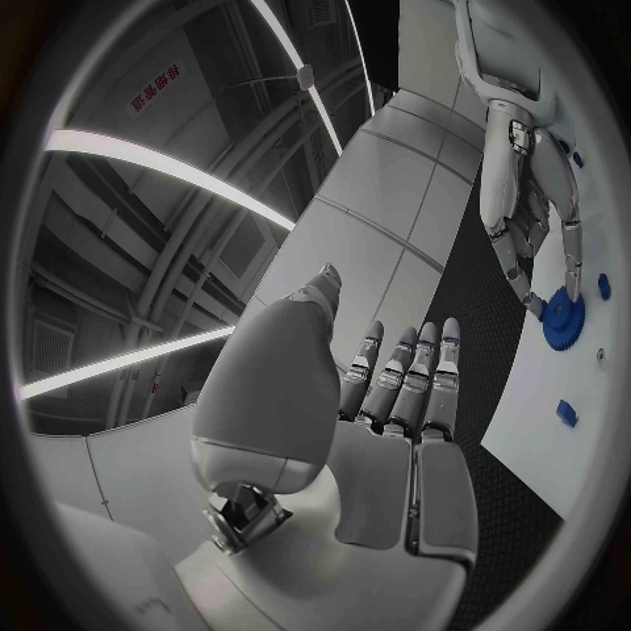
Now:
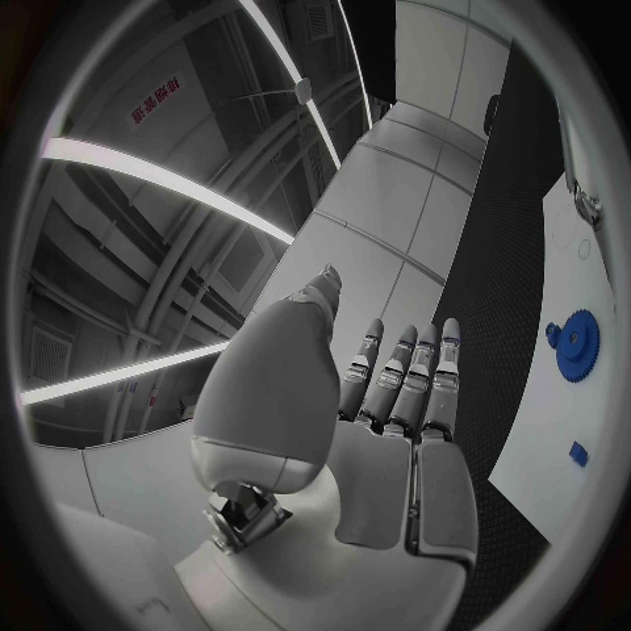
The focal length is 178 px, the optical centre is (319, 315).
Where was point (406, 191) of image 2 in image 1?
[408, 179]
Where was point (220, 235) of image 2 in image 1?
[220, 222]
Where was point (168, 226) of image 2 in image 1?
[169, 213]
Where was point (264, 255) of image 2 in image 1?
[265, 241]
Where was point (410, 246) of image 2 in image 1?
[411, 233]
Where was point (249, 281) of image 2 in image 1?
[249, 268]
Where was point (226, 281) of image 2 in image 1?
[227, 268]
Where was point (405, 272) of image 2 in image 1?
[405, 259]
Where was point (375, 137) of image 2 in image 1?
[377, 124]
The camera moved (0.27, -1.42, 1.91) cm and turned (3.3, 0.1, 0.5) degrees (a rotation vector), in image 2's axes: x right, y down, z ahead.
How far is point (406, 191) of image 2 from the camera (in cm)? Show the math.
Match in image 1: (408, 179)
Lens distortion: too large to triangulate
Depth ≈ 129.7 cm
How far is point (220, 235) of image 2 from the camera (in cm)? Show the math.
Match in image 1: (220, 222)
Lens distortion: too large to triangulate
Depth ≈ 225.1 cm
